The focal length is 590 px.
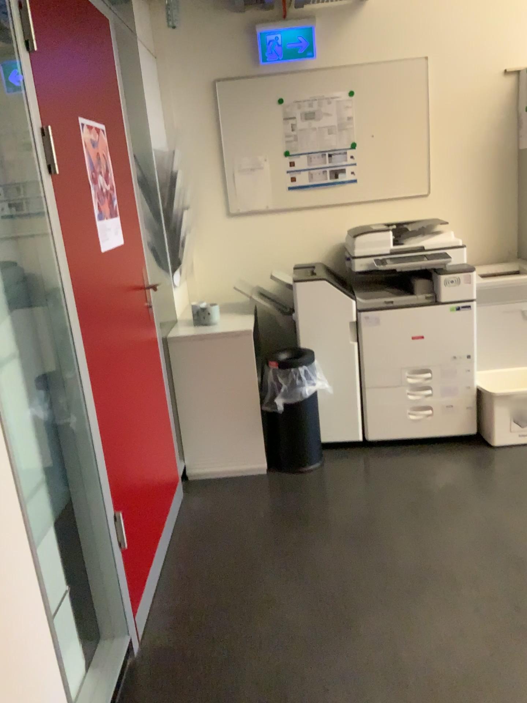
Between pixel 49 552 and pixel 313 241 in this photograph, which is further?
pixel 313 241

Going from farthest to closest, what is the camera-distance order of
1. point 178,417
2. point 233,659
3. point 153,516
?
1. point 178,417
2. point 153,516
3. point 233,659

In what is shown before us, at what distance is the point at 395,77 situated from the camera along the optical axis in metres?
3.32

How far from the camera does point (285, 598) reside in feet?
6.84

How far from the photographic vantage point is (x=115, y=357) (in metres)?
2.06

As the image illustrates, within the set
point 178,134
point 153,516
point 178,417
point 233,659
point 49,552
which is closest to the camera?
point 49,552

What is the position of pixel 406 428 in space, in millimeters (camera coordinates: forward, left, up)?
(3146, -770, -453)

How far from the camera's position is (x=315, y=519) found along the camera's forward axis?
256 centimetres

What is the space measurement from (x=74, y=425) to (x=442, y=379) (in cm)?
203

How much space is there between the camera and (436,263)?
121 inches

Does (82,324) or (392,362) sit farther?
(392,362)

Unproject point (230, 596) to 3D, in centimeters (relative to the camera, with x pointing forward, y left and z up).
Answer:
(212, 11, -91)

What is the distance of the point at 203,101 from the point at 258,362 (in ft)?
5.05

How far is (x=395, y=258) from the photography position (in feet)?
10.4

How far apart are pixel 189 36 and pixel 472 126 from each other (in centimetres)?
170

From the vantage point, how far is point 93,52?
6.70 ft

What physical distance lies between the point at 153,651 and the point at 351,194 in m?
2.61

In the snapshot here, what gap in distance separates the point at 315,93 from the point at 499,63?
1.04 m

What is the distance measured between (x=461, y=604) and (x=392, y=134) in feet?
8.28

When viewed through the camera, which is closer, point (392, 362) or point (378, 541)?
point (378, 541)

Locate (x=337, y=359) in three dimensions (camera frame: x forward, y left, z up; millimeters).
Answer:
(3062, -392, -83)

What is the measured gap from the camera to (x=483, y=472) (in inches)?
111

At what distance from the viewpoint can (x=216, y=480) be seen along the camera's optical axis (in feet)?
9.86
